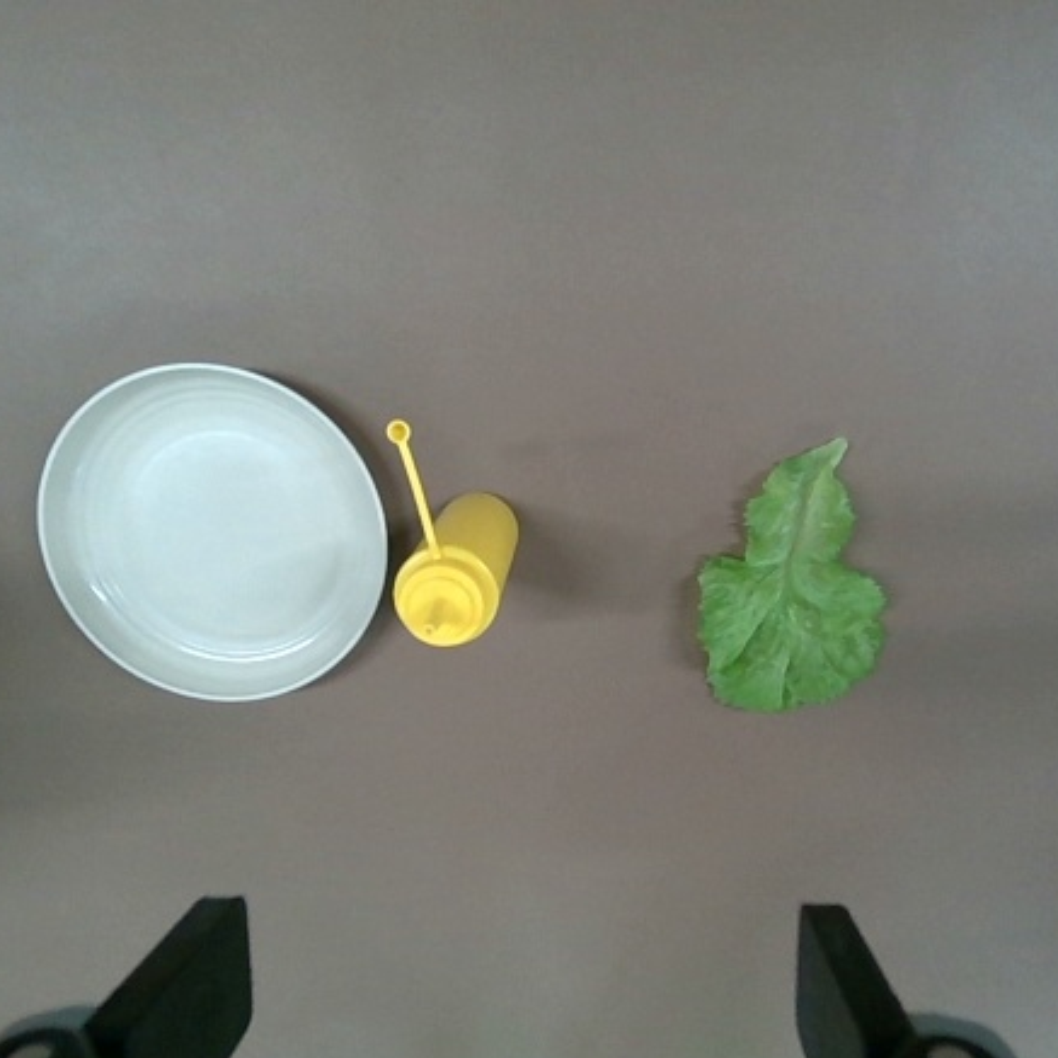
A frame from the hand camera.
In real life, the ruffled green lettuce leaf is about 13.9 centimetres long.
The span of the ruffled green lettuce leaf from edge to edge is 9.3 centimetres.
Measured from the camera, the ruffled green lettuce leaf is 55.4 centimetres away.
